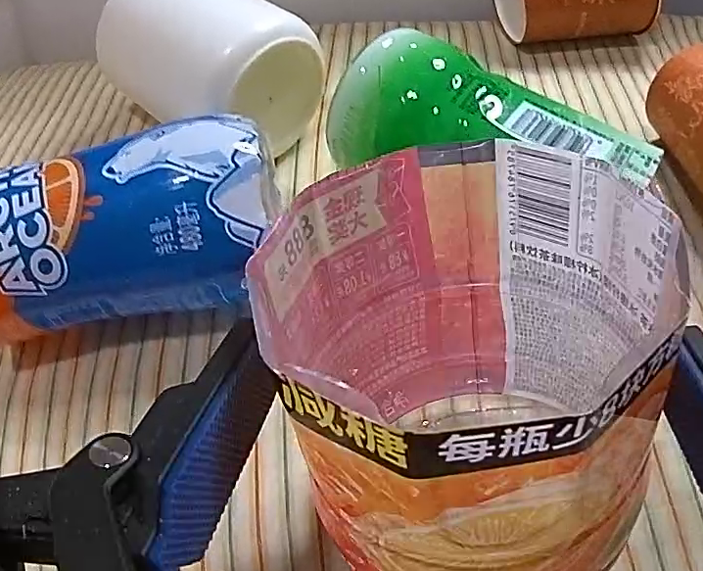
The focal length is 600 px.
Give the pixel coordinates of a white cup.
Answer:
[207, 55]

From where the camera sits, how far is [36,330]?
0.634 feet

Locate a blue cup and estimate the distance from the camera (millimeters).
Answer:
[99, 231], 176 millimeters

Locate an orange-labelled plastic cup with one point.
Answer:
(476, 388)

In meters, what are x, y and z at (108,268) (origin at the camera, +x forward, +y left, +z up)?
(0.179, 0.077, 0.003)

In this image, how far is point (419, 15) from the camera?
1.127ft

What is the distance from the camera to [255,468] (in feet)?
0.614

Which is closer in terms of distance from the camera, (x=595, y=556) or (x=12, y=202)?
(x=595, y=556)

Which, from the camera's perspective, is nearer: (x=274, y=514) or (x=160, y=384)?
(x=274, y=514)

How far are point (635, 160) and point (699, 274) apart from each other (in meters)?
0.071

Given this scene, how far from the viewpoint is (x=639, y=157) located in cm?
17.9

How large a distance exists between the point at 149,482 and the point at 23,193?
0.137m

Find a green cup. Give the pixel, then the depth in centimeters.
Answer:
[451, 104], 19.6 centimeters

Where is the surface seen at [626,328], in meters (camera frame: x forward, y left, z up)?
(0.085, -0.041, -0.008)

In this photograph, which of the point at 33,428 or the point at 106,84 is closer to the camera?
the point at 33,428

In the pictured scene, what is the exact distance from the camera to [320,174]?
25.9 cm

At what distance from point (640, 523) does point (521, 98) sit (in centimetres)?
15.0

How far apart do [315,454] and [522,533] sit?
3.7cm

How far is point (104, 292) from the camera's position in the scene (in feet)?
0.604

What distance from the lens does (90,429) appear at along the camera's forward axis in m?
0.195

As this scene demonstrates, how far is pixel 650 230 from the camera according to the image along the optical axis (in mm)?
94
